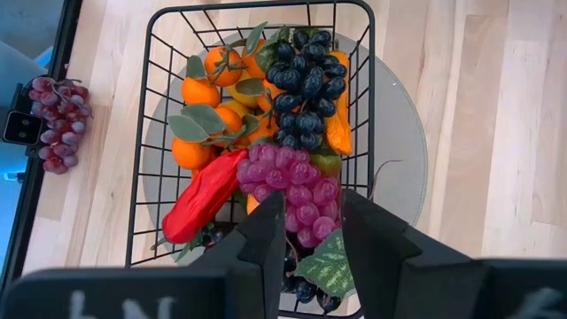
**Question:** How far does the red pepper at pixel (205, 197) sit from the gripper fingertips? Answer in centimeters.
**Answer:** Around 20.8 cm, I'd say.

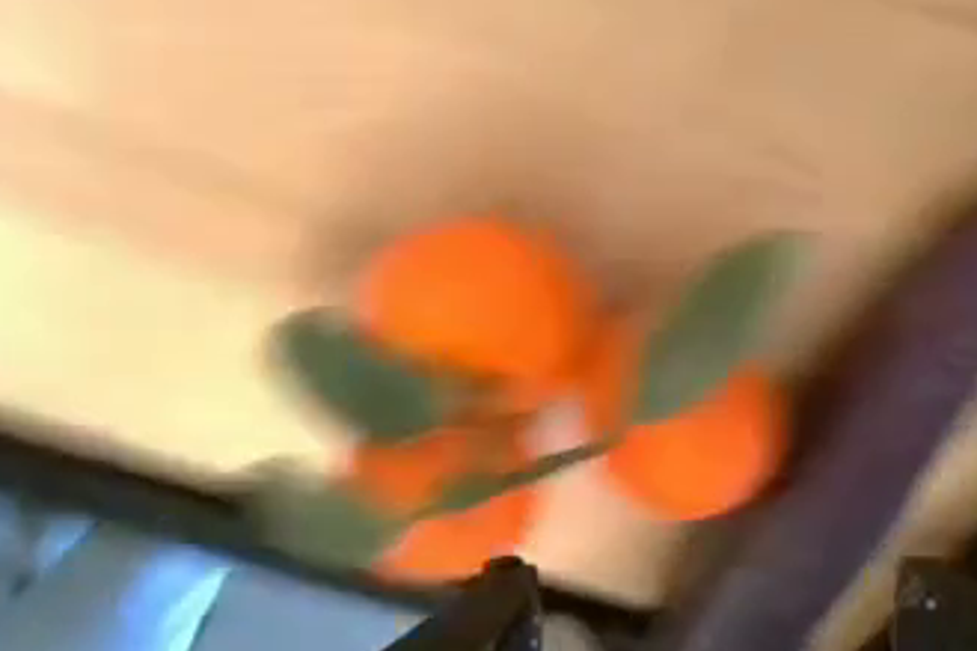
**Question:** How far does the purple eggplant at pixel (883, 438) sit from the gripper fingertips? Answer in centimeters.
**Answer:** Around 9.0 cm, I'd say.

